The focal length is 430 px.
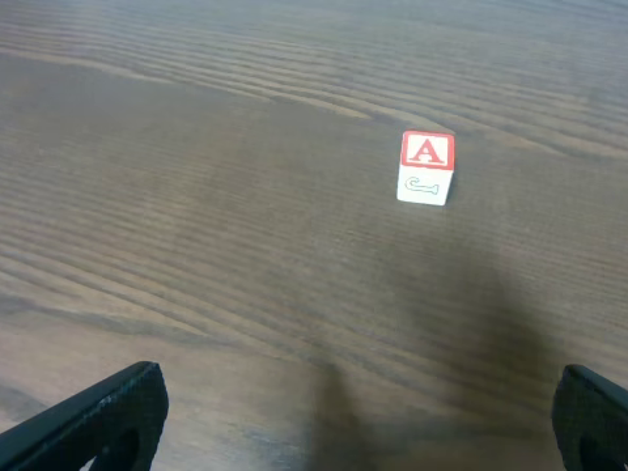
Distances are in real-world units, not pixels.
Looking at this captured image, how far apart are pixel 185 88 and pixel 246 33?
87 mm

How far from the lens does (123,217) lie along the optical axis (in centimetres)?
27.0

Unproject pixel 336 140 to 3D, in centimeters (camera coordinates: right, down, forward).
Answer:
(1.7, -6.6, 29.5)

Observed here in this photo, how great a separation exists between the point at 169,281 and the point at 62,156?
0.461ft

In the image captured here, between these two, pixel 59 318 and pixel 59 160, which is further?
pixel 59 160

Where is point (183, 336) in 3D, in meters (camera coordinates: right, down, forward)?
(-0.065, 0.051, 0.220)

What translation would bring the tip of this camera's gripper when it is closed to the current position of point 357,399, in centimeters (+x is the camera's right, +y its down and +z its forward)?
(1.2, 4.1, 9.9)

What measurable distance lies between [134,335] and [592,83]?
0.36m

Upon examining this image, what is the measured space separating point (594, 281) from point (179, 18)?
1.332ft

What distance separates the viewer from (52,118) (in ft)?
1.09

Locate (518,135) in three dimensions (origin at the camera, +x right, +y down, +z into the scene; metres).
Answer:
(0.143, -0.070, 0.282)

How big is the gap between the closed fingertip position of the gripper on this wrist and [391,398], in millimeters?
109

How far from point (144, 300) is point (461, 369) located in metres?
0.17

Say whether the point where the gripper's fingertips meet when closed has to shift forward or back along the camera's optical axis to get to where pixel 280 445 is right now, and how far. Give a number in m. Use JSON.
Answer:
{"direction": "forward", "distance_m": 0.091}

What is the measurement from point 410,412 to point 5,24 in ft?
1.60

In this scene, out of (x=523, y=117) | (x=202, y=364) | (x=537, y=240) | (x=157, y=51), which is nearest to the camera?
(x=202, y=364)

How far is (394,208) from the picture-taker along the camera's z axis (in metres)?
0.26

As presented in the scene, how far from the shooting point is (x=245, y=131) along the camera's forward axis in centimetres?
30.8

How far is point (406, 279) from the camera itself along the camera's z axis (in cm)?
22.6

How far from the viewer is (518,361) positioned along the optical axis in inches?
7.66

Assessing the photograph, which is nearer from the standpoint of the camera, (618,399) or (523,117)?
(618,399)

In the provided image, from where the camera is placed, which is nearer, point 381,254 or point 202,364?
point 202,364

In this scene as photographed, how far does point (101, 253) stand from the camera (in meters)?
0.26

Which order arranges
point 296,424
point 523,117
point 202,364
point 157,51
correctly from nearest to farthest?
point 296,424 → point 202,364 → point 523,117 → point 157,51

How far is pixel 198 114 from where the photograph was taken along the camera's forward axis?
12.69 inches

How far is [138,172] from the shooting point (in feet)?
0.96

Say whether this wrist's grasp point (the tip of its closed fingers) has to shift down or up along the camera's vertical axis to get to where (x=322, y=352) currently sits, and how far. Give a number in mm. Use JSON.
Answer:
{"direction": "down", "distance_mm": 23}
